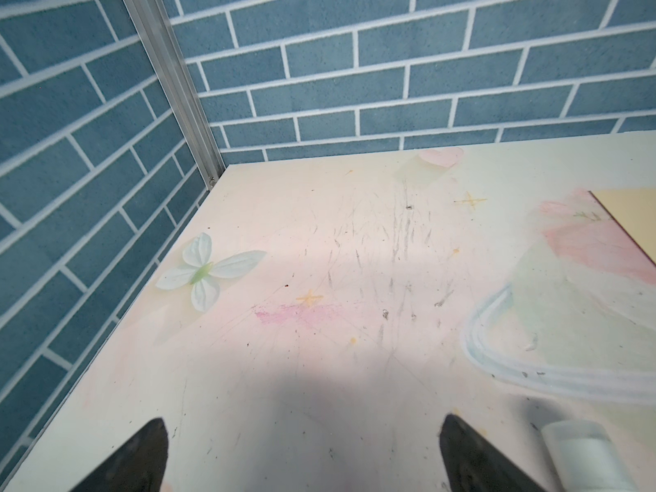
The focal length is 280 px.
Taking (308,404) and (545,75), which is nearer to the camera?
(308,404)

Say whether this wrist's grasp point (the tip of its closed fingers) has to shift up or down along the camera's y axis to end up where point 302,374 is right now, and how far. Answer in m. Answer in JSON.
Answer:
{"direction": "down", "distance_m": 0.031}

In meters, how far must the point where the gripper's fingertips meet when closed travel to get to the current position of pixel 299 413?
0.099

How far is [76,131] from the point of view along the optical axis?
26.8 centimetres

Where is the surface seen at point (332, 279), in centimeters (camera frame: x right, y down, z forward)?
(0.3, 3.1, 25.6)

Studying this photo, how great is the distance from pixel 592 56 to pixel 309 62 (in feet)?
1.041

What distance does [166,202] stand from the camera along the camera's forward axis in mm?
389

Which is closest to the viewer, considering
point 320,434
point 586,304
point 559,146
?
point 320,434

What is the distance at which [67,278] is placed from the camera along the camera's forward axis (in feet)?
0.823

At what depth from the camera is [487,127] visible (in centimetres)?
41.0

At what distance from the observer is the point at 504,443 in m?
0.157

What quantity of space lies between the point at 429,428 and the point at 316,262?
0.157 meters

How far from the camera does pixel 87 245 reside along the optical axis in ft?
0.892

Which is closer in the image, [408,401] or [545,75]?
[408,401]

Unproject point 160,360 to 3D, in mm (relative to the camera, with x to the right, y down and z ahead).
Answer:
(-142, 90, 215)

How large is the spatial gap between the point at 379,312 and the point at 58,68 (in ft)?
1.213

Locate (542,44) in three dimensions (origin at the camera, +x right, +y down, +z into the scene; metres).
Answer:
(0.233, -0.205, 0.349)

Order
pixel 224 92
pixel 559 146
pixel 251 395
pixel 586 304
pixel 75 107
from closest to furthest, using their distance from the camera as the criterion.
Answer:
pixel 251 395, pixel 586 304, pixel 75 107, pixel 559 146, pixel 224 92

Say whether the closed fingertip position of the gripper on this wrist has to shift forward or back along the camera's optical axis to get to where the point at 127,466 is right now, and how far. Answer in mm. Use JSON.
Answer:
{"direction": "back", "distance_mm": 26}

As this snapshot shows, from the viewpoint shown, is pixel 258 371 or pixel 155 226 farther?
pixel 155 226

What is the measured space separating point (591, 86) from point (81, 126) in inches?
22.41

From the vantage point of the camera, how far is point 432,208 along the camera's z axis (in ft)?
1.020

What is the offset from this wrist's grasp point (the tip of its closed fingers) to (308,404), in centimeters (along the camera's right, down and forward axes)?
(-0.4, 4.3, 9.1)

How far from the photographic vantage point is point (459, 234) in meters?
0.279

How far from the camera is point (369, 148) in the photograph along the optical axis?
0.447 m

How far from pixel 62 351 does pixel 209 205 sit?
22.1 cm

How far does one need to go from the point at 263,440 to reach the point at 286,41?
41.6 centimetres
